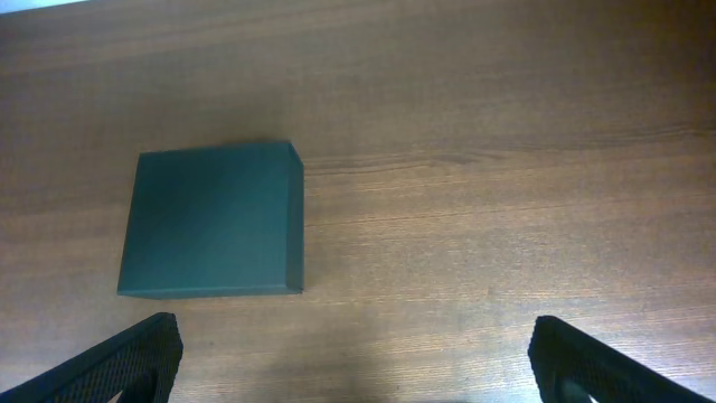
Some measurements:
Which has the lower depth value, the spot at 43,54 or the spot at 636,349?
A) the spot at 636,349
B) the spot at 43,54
A
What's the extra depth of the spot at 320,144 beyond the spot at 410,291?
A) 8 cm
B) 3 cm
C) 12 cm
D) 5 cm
A
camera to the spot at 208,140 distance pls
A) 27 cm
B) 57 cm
B
